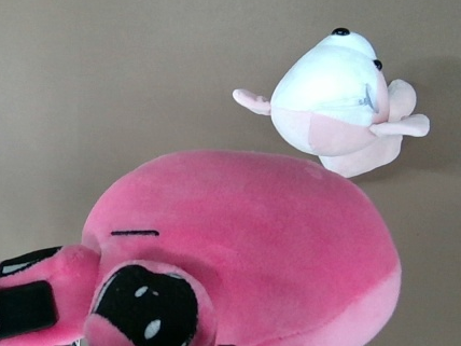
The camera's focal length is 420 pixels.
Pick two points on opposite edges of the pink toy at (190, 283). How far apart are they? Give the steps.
Physical span ~ 15.6 cm
Edges: (60, 320), (386, 228)
Span in pixels = sqrt((386 - 60)**2 + (320 - 228)**2) = 339 px
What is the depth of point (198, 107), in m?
0.637
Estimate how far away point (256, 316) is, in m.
0.165
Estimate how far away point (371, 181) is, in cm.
50.6
